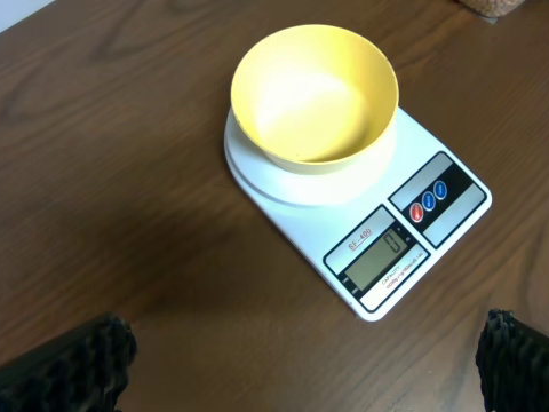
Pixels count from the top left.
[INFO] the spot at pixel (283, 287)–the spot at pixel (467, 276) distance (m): 0.15
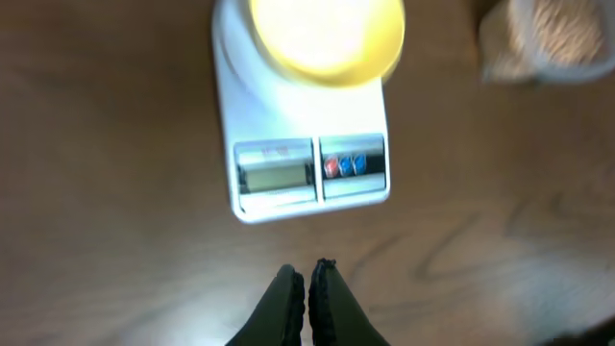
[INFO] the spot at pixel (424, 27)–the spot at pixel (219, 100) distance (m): 0.25
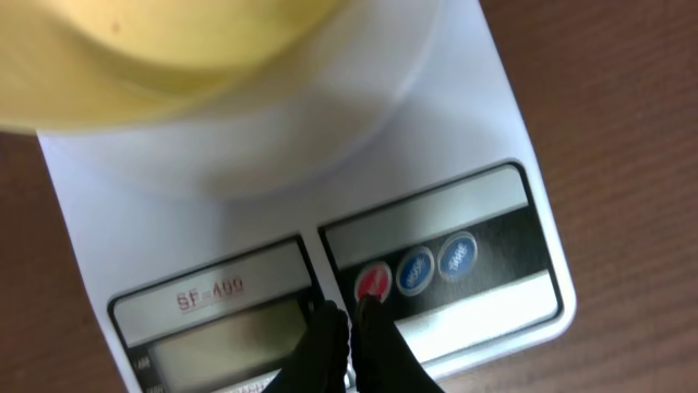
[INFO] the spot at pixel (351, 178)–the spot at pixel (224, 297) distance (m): 0.06
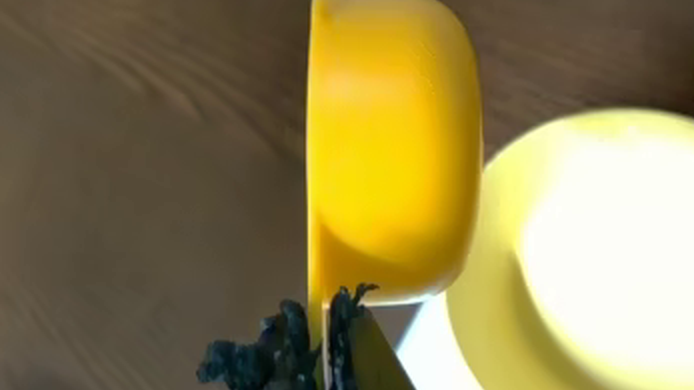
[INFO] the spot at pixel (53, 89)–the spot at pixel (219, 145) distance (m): 0.19
